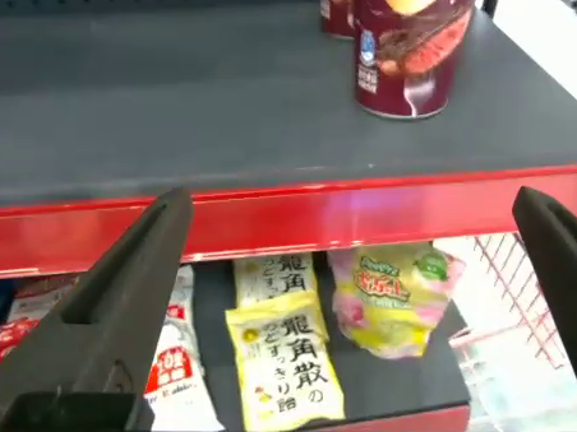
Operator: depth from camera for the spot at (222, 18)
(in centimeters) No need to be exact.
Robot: It's roughly 40 centimeters from the lens.
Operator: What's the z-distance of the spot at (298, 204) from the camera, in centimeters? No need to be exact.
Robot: That's 24 centimeters.
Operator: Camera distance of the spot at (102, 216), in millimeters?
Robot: Looks like 232 millimeters.
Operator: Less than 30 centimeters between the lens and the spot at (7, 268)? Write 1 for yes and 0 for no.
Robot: 1
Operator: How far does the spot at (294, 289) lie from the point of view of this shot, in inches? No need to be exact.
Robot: About 26 inches from the camera.
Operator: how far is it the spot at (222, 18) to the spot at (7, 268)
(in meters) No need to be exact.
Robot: 0.29 meters or so.
